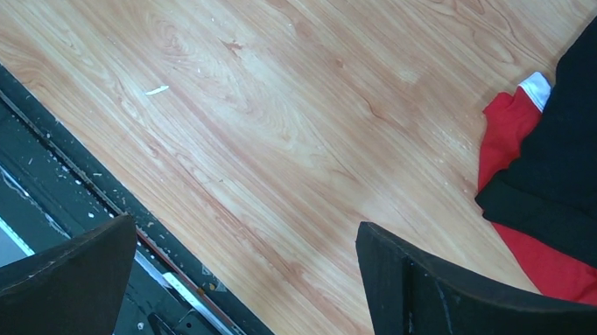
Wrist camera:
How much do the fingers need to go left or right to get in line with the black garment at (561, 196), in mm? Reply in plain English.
With respect to the gripper tips, the lateral displacement of the black garment at (561, 196) is 256 mm right.

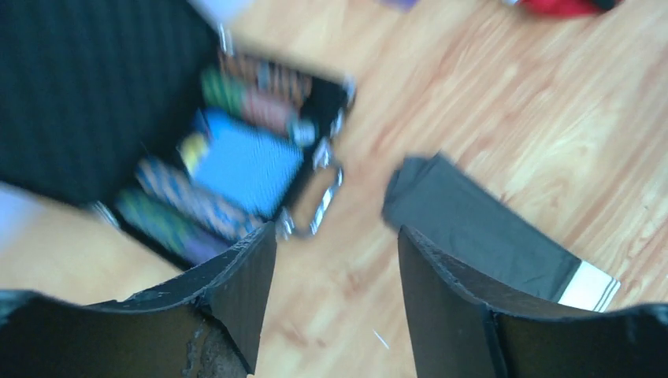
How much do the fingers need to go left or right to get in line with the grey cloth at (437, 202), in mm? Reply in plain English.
With respect to the gripper tips, the lateral displacement of the grey cloth at (437, 202) is 109 mm right.

